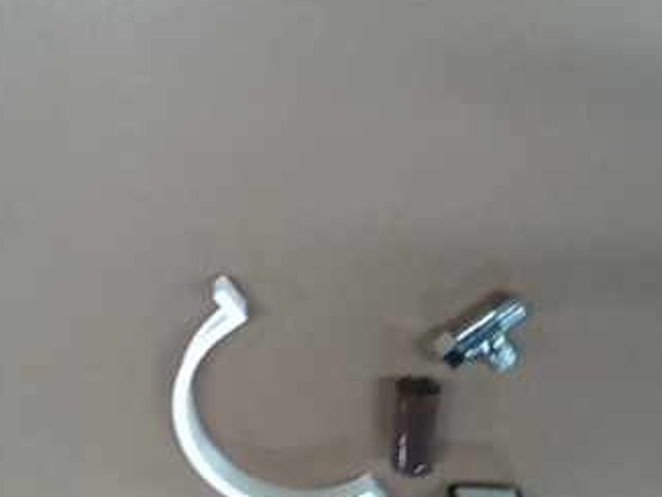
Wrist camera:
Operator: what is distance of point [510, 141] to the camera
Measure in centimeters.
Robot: 47.7
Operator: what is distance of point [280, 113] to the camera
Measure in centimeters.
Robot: 47.2
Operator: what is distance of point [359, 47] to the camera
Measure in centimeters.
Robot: 46.0
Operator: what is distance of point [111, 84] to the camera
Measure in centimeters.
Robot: 46.6
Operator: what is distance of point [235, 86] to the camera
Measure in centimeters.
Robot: 46.7
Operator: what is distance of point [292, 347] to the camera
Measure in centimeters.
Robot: 51.8
